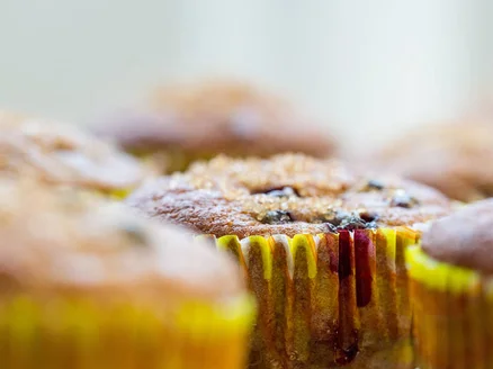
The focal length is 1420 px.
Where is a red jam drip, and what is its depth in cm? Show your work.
Position in the image: (346, 303)
Endpoints: (346, 230), (347, 363)
Apparent span = √((347 - 346)² + (363 - 230)²) = 133 px
True span ≈ 2.8 cm
Depth = focal length × true span / apparent span = 1420 × 2.8 / 133 = 29.9 cm
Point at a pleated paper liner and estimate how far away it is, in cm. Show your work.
Position in the image: (329, 304)
Endpoints: (200, 236), (410, 315)
Apparent span = √((410 - 200)² + (315 - 236)²) = 224 px
True span ≈ 4.7 cm
Depth = focal length × true span / apparent span = 1420 × 4.7 / 224 = 29.8 cm
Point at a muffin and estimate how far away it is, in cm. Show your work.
Position in the image: (310, 257)
Endpoints: (195, 164), (413, 358)
Apparent span = √((413 - 195)² + (358 - 164)²) = 292 px
True span ≈ 6.2 cm
Depth = focal length × true span / apparent span = 1420 × 6.2 / 292 = 30.2 cm
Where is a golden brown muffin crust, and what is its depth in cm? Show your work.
Position in the image: (285, 197)
Endpoints: (130, 197), (451, 204)
Apparent span = √((451 - 130)² + (204 - 197)²) = 321 px
True span ≈ 7.2 cm
Depth = focal length × true span / apparent span = 1420 × 7.2 / 321 = 31.9 cm
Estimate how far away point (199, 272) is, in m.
0.23
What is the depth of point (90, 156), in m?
0.36
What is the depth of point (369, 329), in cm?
30.3
